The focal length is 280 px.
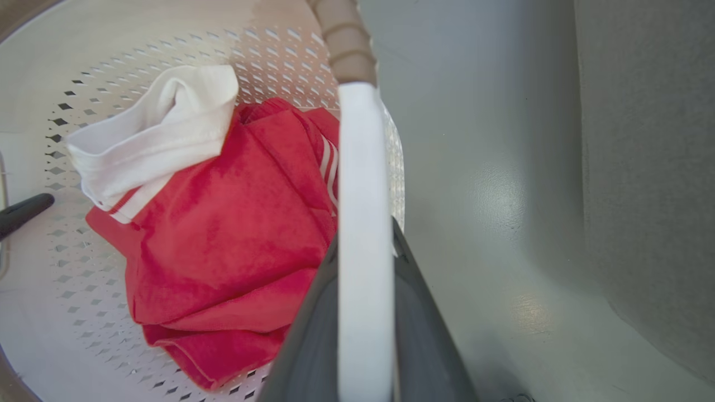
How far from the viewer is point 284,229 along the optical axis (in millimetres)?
154

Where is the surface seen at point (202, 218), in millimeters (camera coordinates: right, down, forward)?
(-90, 10, 158)

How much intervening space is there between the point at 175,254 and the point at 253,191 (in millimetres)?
60

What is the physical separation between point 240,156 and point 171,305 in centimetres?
9.4

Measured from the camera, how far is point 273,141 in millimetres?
163

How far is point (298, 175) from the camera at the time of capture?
15.9 cm

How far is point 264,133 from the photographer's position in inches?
6.47

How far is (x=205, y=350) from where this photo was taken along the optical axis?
16.0cm

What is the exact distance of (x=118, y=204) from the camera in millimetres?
162

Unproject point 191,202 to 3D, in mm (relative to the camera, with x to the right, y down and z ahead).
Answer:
(-97, 1, 159)

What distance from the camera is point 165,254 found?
159mm

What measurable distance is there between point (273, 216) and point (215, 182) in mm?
41

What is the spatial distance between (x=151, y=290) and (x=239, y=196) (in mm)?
77

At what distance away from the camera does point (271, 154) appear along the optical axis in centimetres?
16.2

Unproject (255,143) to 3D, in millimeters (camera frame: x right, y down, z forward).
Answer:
(-59, -34, 159)

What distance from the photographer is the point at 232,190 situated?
157 millimetres
